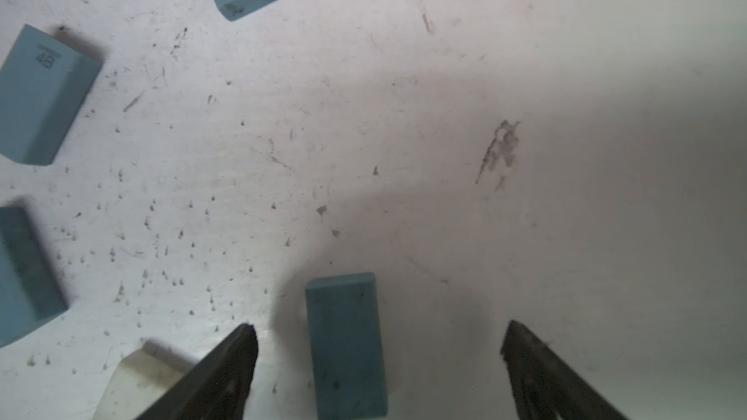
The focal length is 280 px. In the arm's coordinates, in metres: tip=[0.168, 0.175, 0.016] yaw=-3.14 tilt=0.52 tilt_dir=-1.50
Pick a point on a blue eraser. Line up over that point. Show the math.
Blue eraser: at (345, 346)
Spot straight below the gripper: (380, 336)
Offset right in the image ≈ -0.012 m
Offset up in the image ≈ -0.003 m
Image right, in the arm's axes = (cos(yaw), sin(yaw)) = (cos(-3.14), sin(-3.14)) = (-1.000, -0.002)
Image up, in the arm's axes = (-sin(yaw), cos(yaw)) = (0.002, -1.000)
Move = offset right × image right + offset up × image up = -0.012 × (-1.000, -0.002) + (-0.003) × (0.002, -1.000) = (0.012, 0.003) m
Target = tip + move = (0.168, 0.175) + (0.012, 0.003) = (0.180, 0.178) m
Distance to move = √(0.012² + 0.003²) = 0.012 m
Lined up before the move (within 0.02 m)? 0.012 < 0.02, so yes
